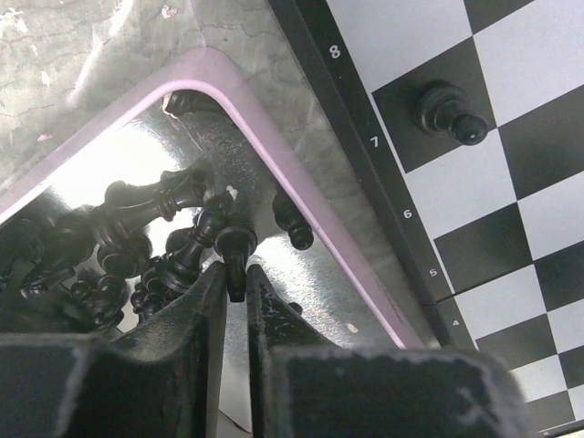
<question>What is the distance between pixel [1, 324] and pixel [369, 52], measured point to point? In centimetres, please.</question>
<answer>15.1</answer>
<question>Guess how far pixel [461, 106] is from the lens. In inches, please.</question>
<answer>4.7</answer>
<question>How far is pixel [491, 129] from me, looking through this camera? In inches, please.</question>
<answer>5.3</answer>
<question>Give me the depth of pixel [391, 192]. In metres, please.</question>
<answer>0.142</answer>
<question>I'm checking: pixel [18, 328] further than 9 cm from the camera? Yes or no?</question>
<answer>Yes</answer>
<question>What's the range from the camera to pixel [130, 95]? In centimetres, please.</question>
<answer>10.8</answer>
